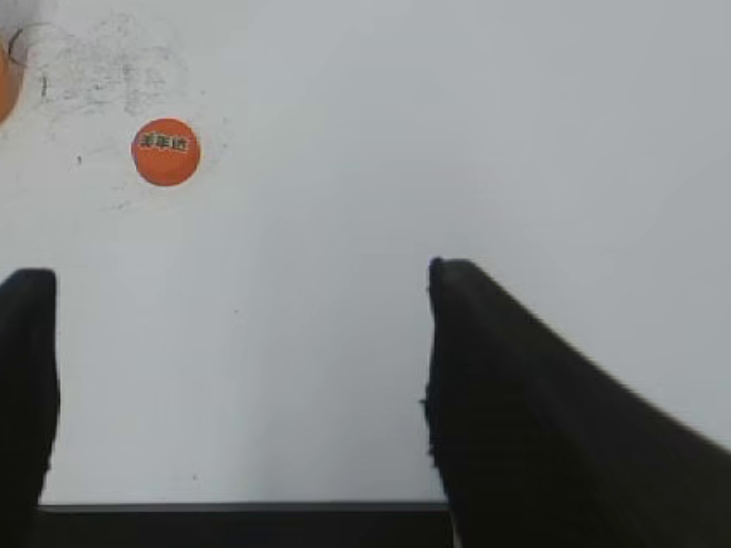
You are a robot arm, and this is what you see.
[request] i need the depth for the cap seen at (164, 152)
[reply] It's about 36.5 centimetres away.
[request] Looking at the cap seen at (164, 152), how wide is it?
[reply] I'd put it at 3.0 centimetres.
